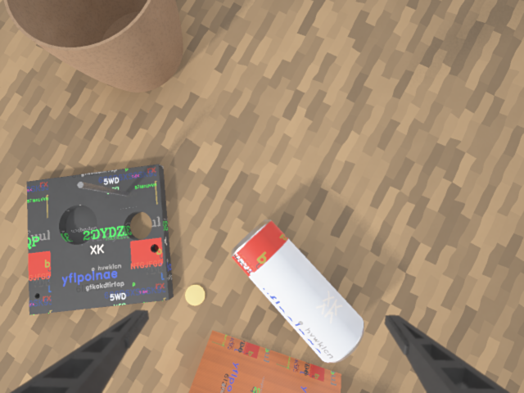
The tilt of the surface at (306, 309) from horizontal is 6 deg.
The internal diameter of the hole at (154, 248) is 0.9 centimeters.
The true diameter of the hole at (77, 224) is 4.4 centimeters.
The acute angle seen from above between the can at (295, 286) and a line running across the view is 47 deg.
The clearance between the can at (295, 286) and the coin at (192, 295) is 5.5 centimeters.
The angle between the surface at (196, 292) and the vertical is 90 deg.
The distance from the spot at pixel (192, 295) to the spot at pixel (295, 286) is 12.1 centimeters.
